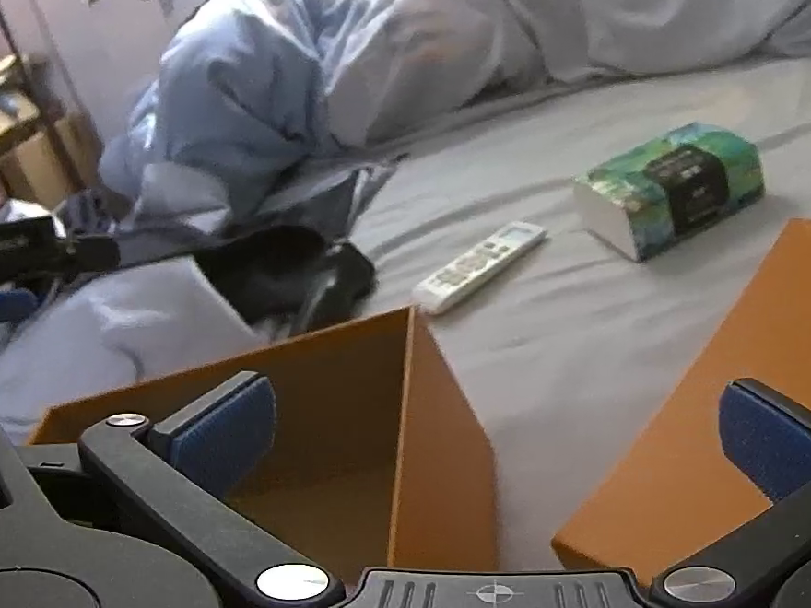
- If you stood opposite the camera facing the lens, which side is the tissue pack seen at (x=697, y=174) on, left or right?
- left
- Because of the tissue pack, which side of the frame is the safe lane, right or left?
- left
